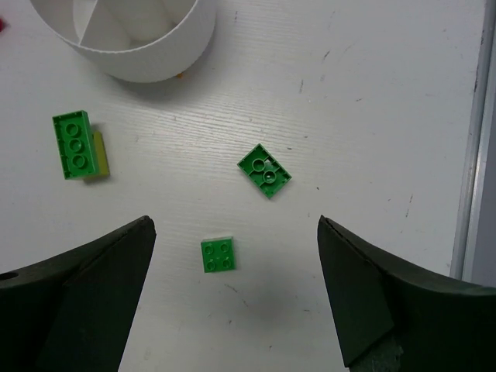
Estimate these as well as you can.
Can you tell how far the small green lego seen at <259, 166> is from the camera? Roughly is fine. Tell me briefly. 0.31 m from the camera.
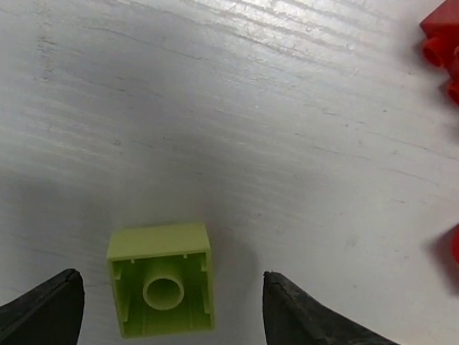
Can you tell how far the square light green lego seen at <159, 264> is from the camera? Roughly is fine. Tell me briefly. 0.14 m from the camera.
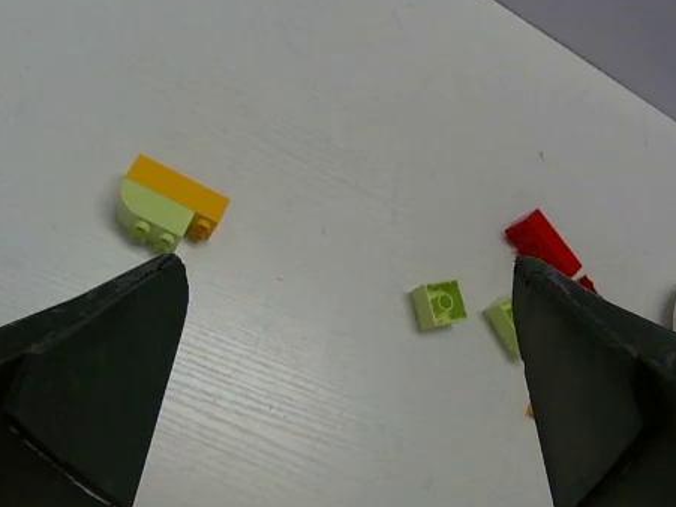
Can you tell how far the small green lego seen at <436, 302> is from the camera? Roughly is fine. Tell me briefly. 0.44 m from the camera.
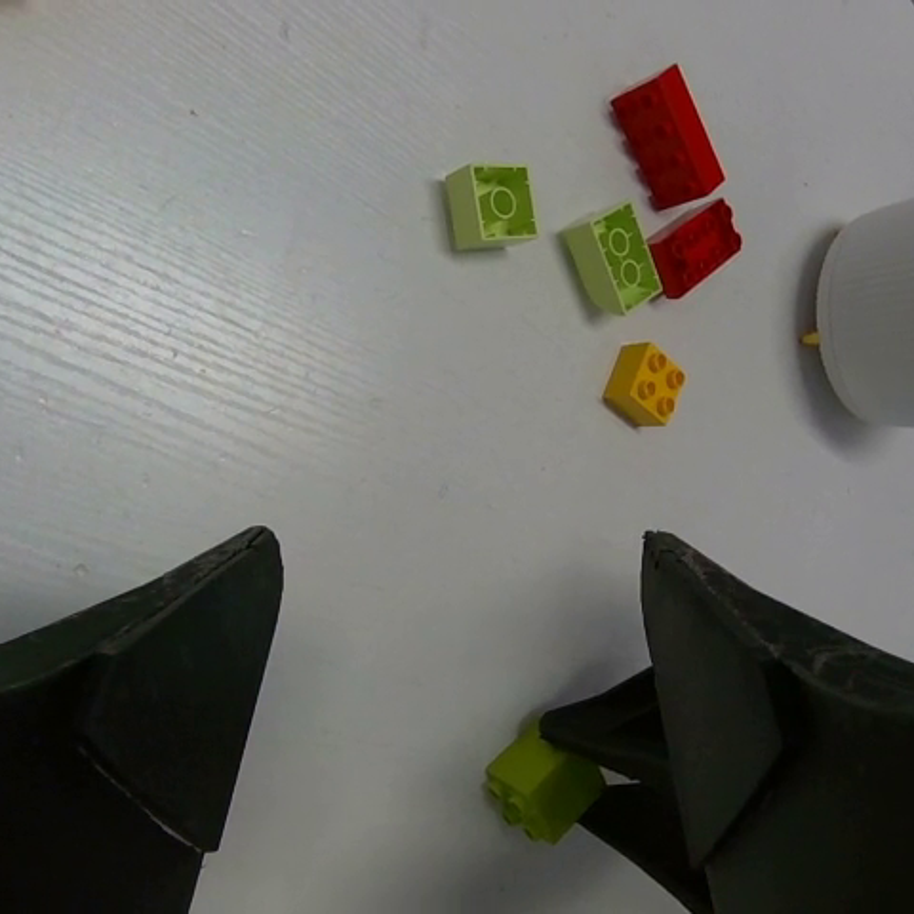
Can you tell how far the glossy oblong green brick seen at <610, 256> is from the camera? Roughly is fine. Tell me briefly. 0.36 m from the camera.
